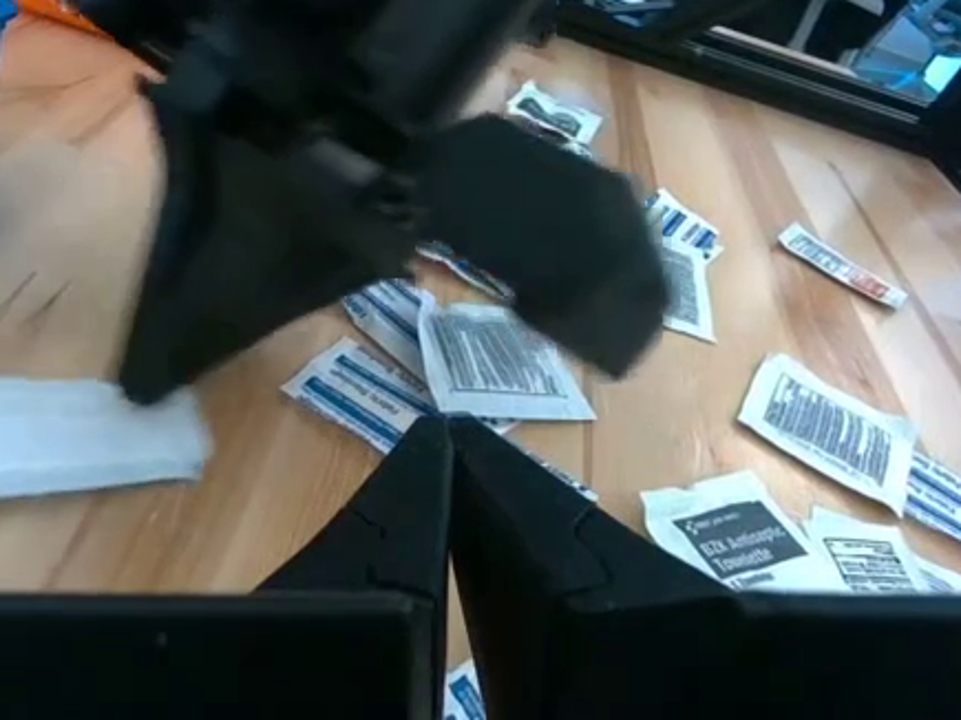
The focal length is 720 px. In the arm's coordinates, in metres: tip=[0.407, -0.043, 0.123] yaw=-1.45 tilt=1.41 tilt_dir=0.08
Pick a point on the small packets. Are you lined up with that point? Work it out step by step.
Small packets: pixel (502, 356)
Where the gripper would land, going straight down: (450, 453)
Gap right in the picture: about 0.041 m
Gap up in the picture: about 0.116 m
Picture right, in the arm's axes = (cos(yaw), sin(yaw)) = (cos(-1.45), sin(-1.45)) = (0.121, -0.993)
Picture up, in the arm's axes = (-sin(yaw), cos(yaw)) = (0.993, 0.121)
Move = gap right * picture right + gap up * picture up = 0.041 * (0.121, -0.993) + 0.116 * (0.993, 0.121) = (0.120, -0.027) m
Goal = tip + move = (0.407, -0.043) + (0.120, -0.027) = (0.527, -0.070) m
Length of the move = sqrt(0.120^2 + (-0.027)^2) = 0.123 m
Lined up (within 0.02 m)? 0.123 >= 0.02, so no
